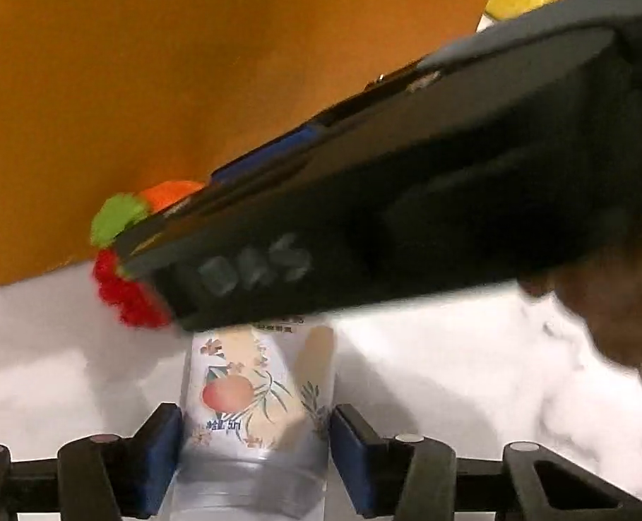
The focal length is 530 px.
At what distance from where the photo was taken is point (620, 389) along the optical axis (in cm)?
20.7

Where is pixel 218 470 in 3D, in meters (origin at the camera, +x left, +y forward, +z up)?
(0.022, 0.110, -0.047)

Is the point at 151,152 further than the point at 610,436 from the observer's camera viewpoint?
No

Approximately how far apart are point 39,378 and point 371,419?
111mm

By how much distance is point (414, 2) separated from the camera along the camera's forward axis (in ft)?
0.567

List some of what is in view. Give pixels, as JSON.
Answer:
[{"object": "clear plastic cup", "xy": [253, 434]}]

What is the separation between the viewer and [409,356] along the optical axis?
0.630 ft

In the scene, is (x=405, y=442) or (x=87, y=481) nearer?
(x=87, y=481)

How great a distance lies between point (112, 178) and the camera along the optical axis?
161 mm

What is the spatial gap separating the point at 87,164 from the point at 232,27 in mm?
61

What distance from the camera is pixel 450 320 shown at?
8.20 inches

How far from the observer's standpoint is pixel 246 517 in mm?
109

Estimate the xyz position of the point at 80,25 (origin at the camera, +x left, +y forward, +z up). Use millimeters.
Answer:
(61, 118, 63)

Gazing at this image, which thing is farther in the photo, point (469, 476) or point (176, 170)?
point (176, 170)

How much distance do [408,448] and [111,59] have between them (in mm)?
124

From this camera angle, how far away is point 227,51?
15.0cm

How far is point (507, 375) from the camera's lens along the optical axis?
0.197 metres
